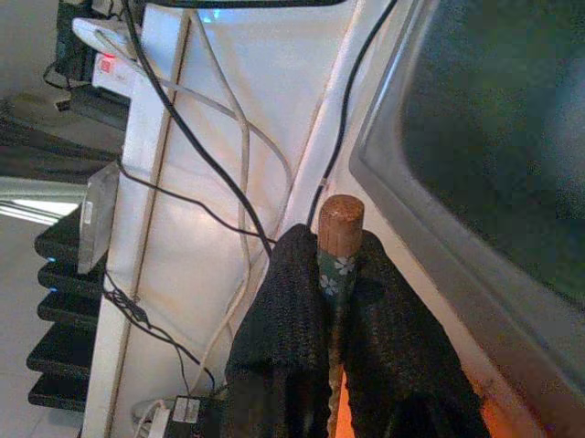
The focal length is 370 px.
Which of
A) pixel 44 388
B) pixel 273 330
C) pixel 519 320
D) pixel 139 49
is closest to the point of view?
pixel 273 330

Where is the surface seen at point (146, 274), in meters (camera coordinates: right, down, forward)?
(-0.200, 0.071, 0.496)

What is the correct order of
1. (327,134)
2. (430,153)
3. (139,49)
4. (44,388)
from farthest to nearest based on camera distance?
1. (44,388)
2. (327,134)
3. (139,49)
4. (430,153)

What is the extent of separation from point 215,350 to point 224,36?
0.426 meters

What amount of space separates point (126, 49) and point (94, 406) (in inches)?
20.83

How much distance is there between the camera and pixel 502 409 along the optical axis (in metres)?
0.140

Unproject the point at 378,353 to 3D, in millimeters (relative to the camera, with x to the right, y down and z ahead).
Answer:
(14, 22, 62)

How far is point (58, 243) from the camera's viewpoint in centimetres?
50.8

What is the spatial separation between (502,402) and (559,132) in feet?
0.898

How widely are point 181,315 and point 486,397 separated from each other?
0.454m

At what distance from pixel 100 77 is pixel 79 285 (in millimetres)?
302

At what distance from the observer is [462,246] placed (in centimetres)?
19.2

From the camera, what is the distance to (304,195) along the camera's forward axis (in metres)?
0.453

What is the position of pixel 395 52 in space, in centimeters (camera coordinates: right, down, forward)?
(9.3, -15.8, 34.3)

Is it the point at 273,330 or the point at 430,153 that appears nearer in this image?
the point at 273,330

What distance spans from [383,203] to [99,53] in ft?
1.192

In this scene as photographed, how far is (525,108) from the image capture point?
0.323m

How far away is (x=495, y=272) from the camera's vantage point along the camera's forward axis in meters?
0.165

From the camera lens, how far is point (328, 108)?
0.420m

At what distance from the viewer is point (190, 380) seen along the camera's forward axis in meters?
0.585

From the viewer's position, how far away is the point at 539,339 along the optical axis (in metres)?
0.133

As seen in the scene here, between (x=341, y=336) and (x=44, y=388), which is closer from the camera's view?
(x=341, y=336)

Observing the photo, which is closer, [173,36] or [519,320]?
[519,320]
